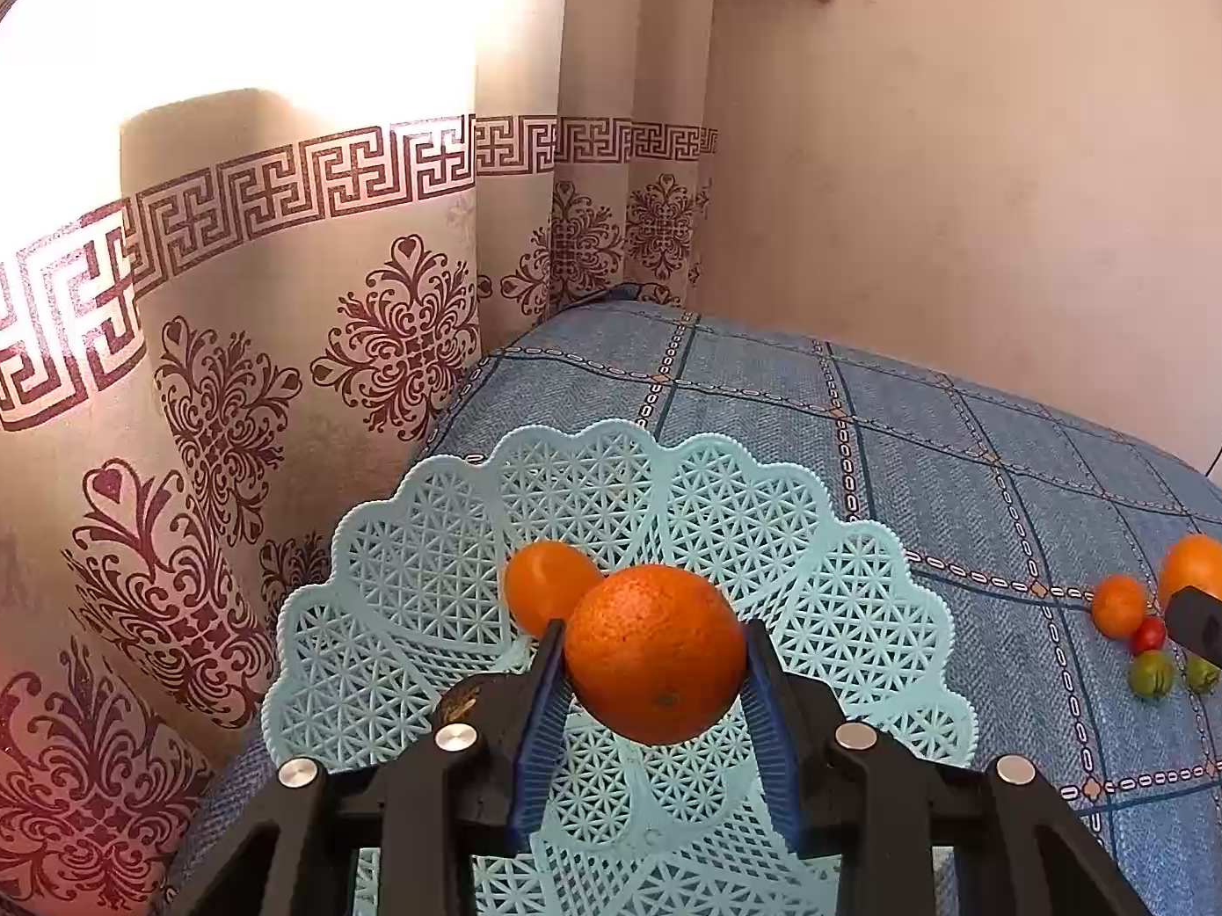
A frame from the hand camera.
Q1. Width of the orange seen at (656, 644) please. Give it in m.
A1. 0.035 m

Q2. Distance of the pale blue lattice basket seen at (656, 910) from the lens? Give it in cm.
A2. Close to 12.4 cm.

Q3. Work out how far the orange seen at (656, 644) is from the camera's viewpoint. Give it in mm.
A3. It's about 96 mm away.

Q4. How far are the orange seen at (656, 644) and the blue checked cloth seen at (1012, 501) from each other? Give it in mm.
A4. Somewhere around 327 mm.

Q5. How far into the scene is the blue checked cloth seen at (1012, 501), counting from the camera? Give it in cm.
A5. Somewhere near 31.1 cm.

